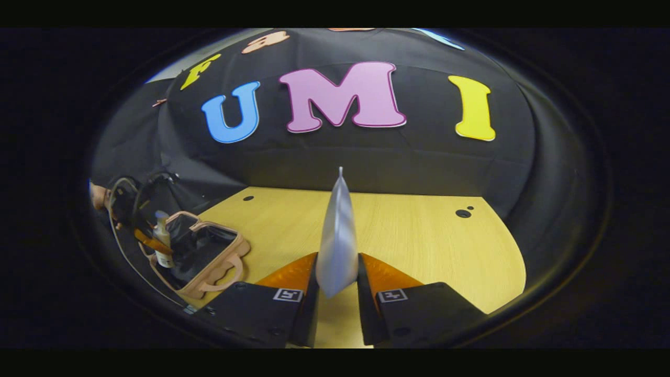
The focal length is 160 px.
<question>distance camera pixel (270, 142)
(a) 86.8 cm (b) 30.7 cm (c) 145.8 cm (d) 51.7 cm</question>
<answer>d</answer>
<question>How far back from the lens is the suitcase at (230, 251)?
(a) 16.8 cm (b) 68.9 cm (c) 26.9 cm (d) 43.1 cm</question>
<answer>c</answer>
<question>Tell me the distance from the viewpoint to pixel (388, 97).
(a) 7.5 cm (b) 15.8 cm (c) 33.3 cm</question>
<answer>c</answer>
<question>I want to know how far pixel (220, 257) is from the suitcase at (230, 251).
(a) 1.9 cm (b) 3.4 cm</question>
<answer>b</answer>
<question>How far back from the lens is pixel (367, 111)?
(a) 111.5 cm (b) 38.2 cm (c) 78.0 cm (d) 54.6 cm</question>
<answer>b</answer>
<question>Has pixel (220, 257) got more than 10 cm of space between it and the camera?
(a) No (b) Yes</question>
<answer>b</answer>
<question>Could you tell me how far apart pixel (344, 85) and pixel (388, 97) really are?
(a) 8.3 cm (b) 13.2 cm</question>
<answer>b</answer>
